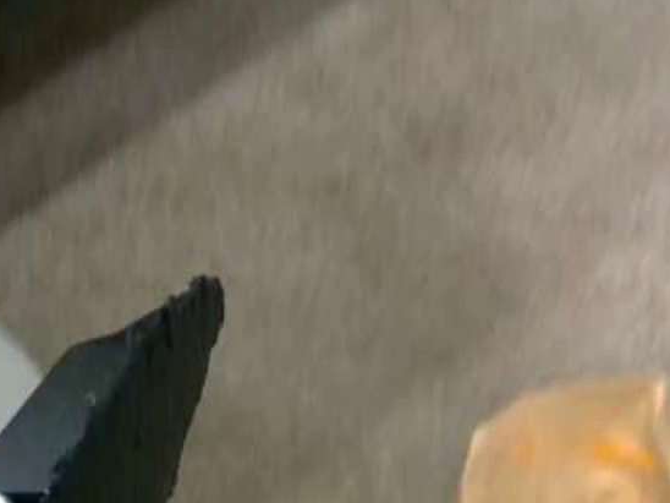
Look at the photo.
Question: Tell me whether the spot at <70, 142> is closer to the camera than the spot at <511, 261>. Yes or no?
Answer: no

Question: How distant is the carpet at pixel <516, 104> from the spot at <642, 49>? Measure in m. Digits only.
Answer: 0.111

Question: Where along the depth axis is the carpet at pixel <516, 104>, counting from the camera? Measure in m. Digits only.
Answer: 0.491

